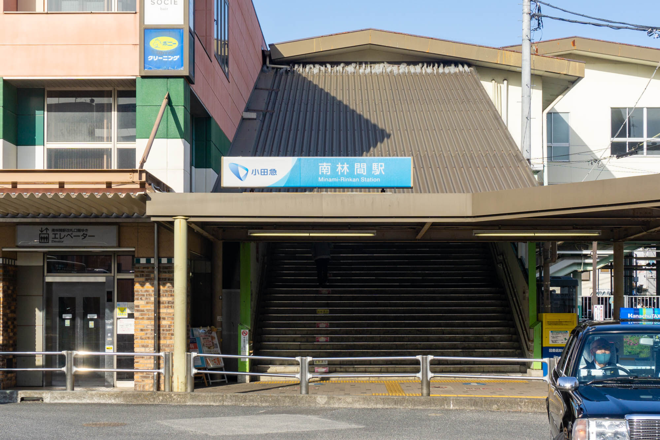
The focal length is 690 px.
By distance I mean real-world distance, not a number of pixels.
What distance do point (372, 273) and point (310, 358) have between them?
28.1 feet

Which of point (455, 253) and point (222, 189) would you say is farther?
point (455, 253)

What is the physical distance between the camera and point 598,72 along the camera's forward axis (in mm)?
25219

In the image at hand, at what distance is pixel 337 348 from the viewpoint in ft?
57.2

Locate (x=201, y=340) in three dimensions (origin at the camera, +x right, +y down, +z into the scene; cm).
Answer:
(-281, 264, 1512)

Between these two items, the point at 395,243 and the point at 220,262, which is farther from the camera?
the point at 395,243

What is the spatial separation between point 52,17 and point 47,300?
19.8ft

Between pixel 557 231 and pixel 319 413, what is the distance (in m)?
6.70

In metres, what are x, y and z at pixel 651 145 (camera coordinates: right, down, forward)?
(11.48, -2.65, 24.61)

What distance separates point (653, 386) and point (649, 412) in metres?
0.82

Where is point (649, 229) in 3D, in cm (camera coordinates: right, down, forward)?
(652, 20, 1406)

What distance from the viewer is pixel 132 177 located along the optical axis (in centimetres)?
1236

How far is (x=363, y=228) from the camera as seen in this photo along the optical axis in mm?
15320

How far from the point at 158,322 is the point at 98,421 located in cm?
357

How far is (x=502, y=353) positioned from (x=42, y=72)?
1249 centimetres

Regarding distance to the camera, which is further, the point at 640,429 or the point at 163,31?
the point at 163,31

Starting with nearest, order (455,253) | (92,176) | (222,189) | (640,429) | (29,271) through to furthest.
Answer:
(640,429), (92,176), (29,271), (222,189), (455,253)

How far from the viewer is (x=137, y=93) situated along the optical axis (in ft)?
47.2

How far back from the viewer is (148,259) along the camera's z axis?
14.0 m

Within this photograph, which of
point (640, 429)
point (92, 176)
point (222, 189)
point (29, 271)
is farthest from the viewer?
point (222, 189)

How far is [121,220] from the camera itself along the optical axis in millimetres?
13938

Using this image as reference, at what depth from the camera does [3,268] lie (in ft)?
46.7

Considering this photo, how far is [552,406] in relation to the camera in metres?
7.20
